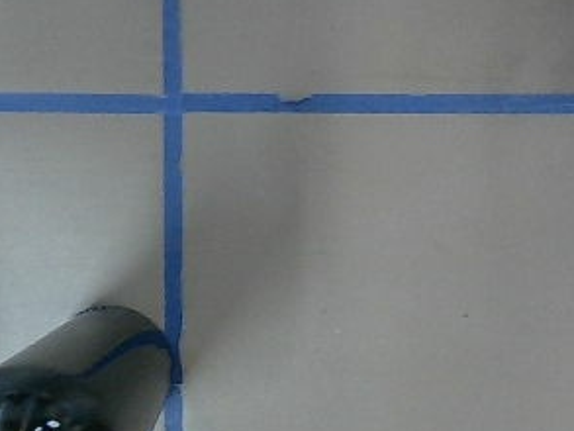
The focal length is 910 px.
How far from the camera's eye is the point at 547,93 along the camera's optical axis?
18.12 inches

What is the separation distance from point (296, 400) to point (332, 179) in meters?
0.119

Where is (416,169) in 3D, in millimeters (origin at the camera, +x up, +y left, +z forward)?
(24, -66, 465)

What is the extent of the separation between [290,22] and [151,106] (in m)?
0.083

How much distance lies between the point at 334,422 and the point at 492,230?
13.1 centimetres

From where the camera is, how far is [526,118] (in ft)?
1.515

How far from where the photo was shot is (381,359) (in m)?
0.475

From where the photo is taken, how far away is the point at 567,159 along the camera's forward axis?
1.521ft

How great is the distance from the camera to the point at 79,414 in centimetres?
31.9

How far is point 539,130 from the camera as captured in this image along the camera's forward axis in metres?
0.462

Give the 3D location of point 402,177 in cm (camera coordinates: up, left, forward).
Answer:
(2.0, -5.9, 46.6)

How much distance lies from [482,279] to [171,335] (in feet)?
0.543

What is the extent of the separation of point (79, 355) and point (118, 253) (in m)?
0.112

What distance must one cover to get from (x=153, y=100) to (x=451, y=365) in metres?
0.207

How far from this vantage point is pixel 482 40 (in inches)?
18.04

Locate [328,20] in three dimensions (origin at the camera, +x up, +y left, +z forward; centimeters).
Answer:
(9.8, -2.1, 45.9)

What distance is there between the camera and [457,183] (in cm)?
46.6

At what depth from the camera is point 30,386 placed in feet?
1.059
